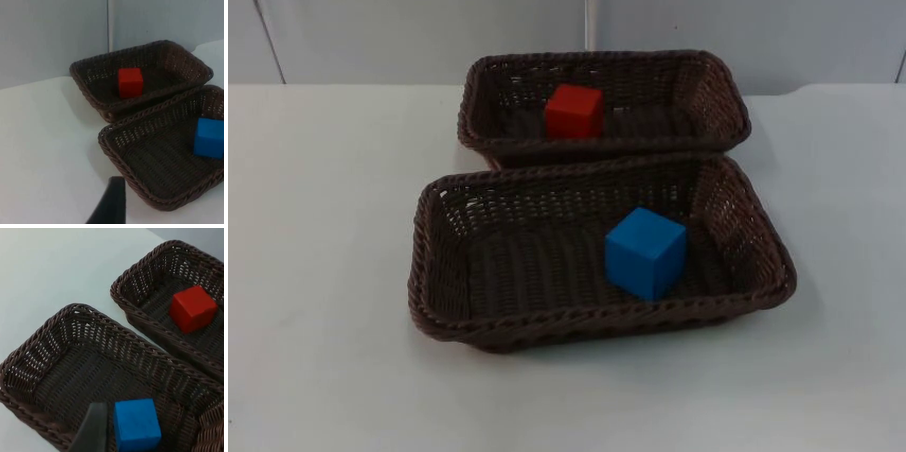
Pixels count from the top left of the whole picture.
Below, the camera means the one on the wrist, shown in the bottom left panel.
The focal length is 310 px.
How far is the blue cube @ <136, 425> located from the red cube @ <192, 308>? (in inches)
8.1 in
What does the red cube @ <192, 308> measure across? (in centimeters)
6.7 cm
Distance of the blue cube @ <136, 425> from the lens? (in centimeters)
37.7 cm
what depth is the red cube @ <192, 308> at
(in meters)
0.477 m
